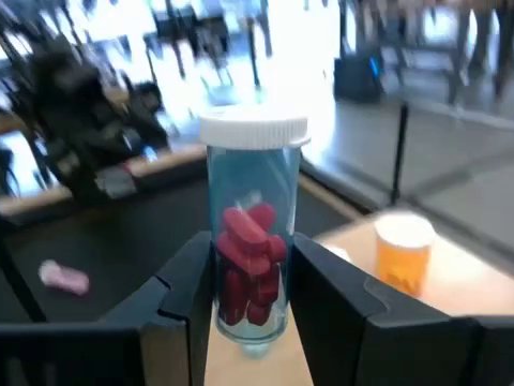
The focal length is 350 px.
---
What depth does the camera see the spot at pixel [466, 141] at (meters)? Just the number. 2.43
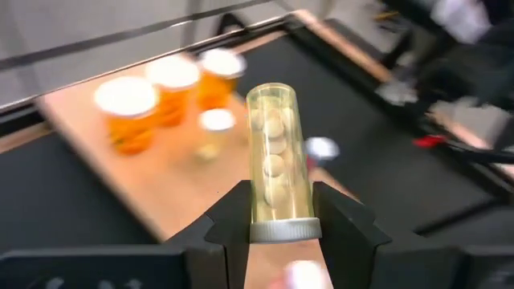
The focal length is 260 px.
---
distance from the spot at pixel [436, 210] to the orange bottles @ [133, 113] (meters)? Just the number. 0.50
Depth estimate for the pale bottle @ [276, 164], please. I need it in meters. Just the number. 0.09
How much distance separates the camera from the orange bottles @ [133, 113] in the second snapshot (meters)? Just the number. 0.22
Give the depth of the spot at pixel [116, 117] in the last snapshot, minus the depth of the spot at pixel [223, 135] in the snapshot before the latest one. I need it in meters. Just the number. 0.14
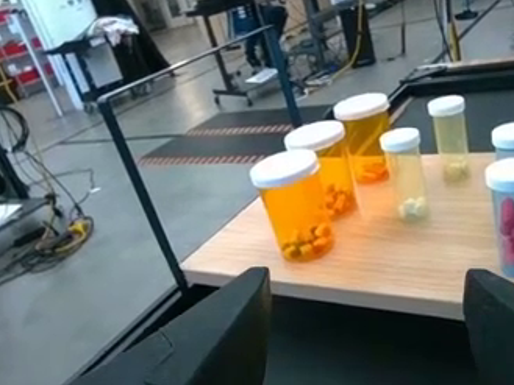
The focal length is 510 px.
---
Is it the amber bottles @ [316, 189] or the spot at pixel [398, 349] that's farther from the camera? amber bottles @ [316, 189]
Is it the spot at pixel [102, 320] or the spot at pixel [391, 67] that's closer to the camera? spot at pixel [102, 320]
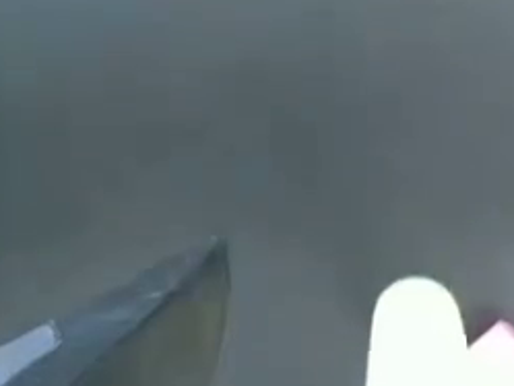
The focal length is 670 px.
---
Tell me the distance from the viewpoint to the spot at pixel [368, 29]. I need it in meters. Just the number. 0.17
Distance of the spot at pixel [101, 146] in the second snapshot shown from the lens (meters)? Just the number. 0.26
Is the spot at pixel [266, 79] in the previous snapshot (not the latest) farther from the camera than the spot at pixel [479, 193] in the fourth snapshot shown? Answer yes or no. yes
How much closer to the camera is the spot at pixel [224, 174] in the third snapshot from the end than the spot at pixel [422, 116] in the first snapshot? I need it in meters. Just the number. 2.59
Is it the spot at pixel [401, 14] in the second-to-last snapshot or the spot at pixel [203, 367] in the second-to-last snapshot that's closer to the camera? spot at pixel [203, 367] in the second-to-last snapshot
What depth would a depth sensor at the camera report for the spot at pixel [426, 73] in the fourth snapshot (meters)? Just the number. 0.17
